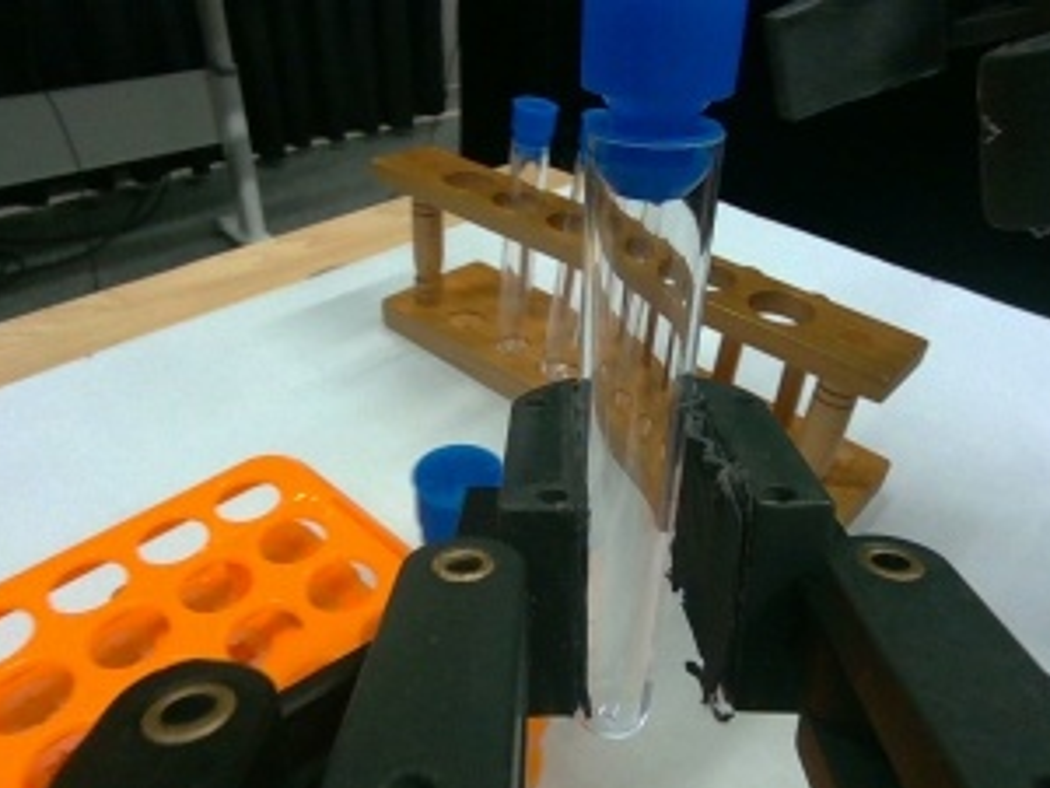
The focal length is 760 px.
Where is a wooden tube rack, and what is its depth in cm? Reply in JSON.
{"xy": [841, 351], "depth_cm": 23.5}
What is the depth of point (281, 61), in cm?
209.1
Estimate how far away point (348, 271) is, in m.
0.434
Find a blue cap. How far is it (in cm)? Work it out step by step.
Pixel: (659, 43)
Edge pixels: (582, 68), (736, 68)
Apparent size = 736 − 582 = 154 px
Physical size ≈ 1.2 cm
Depth = focal length × physical size / apparent size = 760 × 1.2 / 154 = 5.9 cm
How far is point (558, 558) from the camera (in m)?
0.077
